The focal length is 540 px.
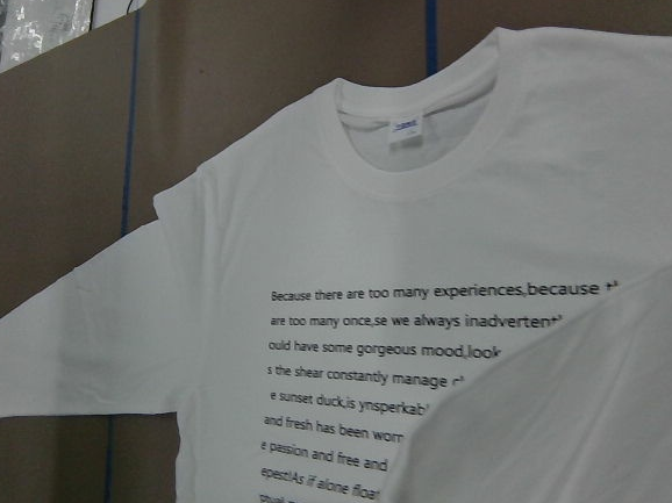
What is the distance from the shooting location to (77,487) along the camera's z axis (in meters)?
0.630

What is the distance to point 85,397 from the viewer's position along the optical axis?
0.643 meters

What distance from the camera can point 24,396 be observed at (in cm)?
71.3

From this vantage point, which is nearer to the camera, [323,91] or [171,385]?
[323,91]

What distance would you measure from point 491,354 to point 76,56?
2.295ft

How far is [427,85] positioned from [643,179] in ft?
0.601

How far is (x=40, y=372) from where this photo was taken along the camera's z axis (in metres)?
0.701

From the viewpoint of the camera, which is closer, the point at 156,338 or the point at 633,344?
the point at 633,344

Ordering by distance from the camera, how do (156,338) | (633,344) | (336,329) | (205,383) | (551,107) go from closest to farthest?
(633,344)
(551,107)
(336,329)
(205,383)
(156,338)

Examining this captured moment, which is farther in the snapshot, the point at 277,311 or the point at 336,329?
the point at 277,311

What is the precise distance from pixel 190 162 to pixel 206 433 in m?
0.293

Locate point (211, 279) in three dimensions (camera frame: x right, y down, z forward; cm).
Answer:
(-13.0, 2.9, 55.6)

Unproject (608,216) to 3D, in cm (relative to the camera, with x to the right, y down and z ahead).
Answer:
(18.3, -2.3, 36.4)

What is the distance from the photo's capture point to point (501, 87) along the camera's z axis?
418 mm

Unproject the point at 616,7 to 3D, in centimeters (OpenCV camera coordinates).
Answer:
(19.7, -17.1, 38.2)

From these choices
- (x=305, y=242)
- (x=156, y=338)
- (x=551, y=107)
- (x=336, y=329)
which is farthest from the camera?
(x=156, y=338)

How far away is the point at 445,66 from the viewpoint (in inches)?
17.64

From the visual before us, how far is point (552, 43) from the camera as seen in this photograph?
1.316 ft

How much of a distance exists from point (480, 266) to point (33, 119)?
2.363 ft

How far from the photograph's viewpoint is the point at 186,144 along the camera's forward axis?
60.9cm

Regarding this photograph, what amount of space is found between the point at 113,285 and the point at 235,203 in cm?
20.8

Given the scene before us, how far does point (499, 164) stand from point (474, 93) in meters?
0.063

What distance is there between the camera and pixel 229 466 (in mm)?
506
